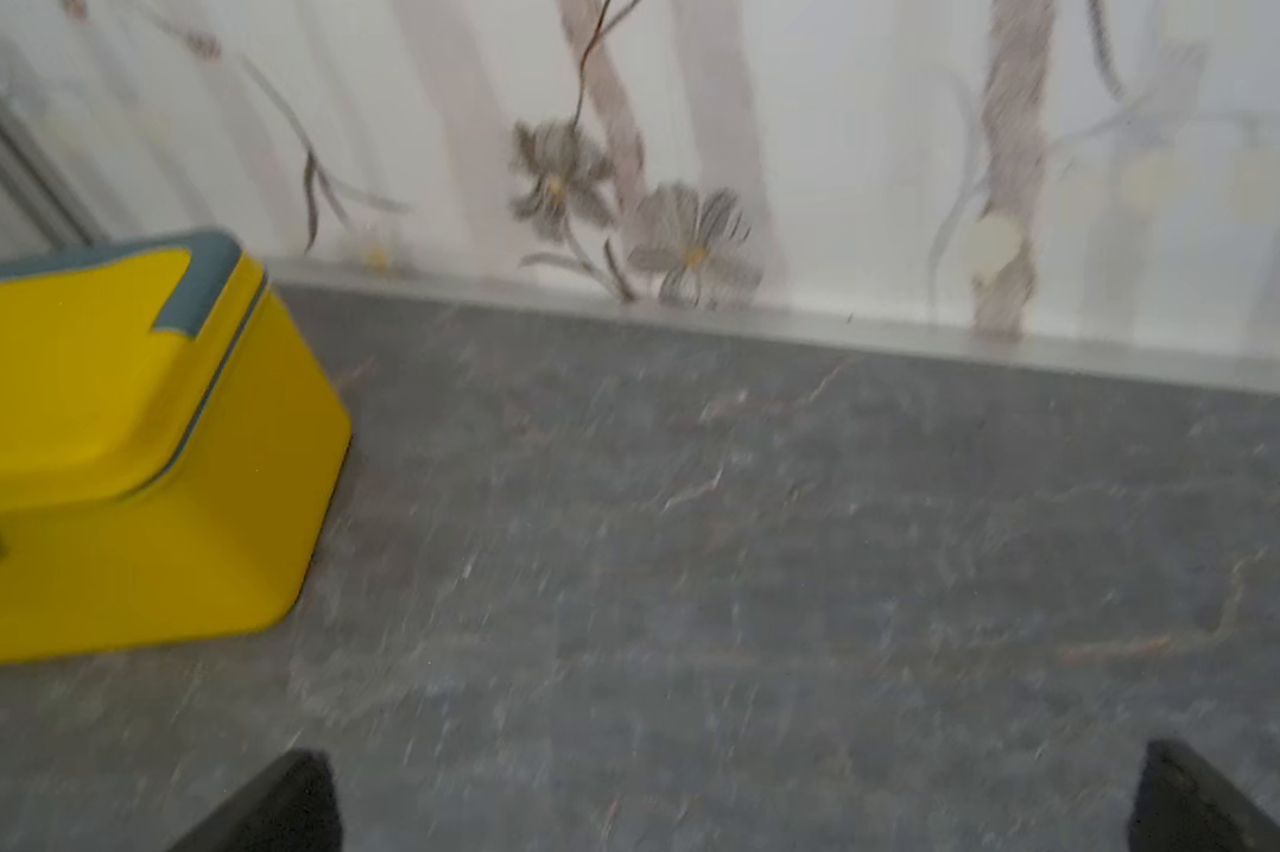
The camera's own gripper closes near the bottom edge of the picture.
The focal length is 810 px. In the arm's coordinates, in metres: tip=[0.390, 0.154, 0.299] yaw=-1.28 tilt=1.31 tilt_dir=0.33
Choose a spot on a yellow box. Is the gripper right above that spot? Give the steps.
Yellow box: pixel (33, 445)
Going straight down, the gripper lands: below the picture
Gap right in the picture ≈ -0.321 m
Gap up in the picture ≈ 0.196 m
Picture right, in the arm's axes = (cos(yaw), sin(yaw)) = (cos(-1.28), sin(-1.28)) = (0.287, -0.958)
Picture up, in the arm's axes = (-sin(yaw), cos(yaw)) = (0.958, 0.287)
Move = gap right * picture right + gap up * picture up = -0.321 * (0.287, -0.958) + 0.196 * (0.958, 0.287) = (0.096, 0.364) m
New position = tip + move = (0.390, 0.154) + (0.096, 0.364) = (0.486, 0.518) m
Distance to move = sqrt(0.096^2 + 0.364^2) = 0.376 m
Lined up (within 0.02 m)? 0.376 >= 0.02, so no
